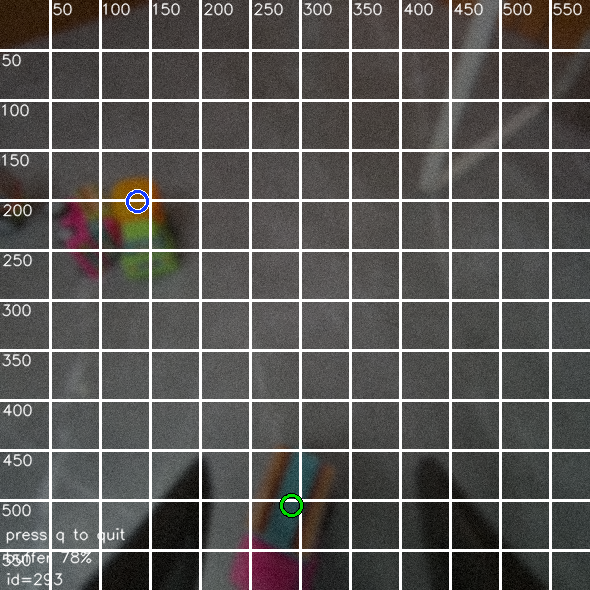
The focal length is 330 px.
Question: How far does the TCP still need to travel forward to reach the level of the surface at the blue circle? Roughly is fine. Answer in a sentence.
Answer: The approach depth from the fingertips to the surface at the blue circle is about 130 millimeters.

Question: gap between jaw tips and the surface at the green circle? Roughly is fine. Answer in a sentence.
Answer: The distance from the fingertips to the surface at the green circle is 35 millimeters.

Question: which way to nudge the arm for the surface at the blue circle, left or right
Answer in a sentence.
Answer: With respect to the fingers, the surface at the blue circle is located on the left.

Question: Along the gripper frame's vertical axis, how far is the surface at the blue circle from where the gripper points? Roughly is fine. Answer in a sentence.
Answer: For the arm to point straight at the surface at the blue circle, its up/down shift in the gripper's own frame is 42 millimeters up.

